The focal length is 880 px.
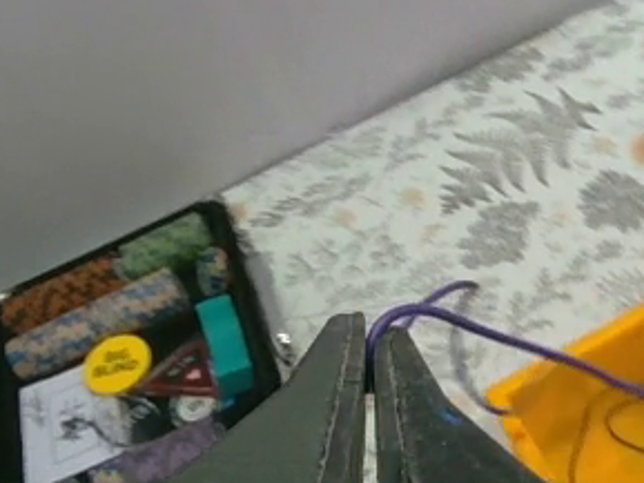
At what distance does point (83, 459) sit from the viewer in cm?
60.8

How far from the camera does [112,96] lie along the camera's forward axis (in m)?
0.674

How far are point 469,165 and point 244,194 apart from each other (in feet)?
0.652

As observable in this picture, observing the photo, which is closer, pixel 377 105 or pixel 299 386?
pixel 299 386

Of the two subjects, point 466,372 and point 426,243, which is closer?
point 466,372

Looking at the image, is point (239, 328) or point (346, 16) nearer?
point (239, 328)

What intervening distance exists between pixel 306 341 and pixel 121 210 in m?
0.219

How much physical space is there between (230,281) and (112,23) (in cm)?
20.5

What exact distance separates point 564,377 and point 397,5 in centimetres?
35.7

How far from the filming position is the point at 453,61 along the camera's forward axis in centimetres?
76.9

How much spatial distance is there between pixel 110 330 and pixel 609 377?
1.202 feet

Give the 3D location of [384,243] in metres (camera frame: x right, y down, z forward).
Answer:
(0.049, 0.002, 0.678)

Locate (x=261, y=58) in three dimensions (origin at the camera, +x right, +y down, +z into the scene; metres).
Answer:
(-0.047, -0.145, 0.697)

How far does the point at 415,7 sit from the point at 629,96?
18.9 centimetres

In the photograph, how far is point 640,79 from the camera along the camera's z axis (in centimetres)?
70.0

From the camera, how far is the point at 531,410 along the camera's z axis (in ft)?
1.611

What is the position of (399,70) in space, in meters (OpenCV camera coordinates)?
(0.068, -0.148, 0.752)

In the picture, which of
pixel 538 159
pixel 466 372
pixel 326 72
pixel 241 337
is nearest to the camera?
pixel 466 372

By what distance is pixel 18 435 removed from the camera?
64.0 cm

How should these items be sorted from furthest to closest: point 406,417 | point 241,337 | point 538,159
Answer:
point 538,159 → point 241,337 → point 406,417

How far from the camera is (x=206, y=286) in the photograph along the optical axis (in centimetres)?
66.7

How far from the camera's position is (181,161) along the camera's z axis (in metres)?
0.738

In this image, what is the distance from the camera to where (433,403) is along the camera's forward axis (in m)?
0.103
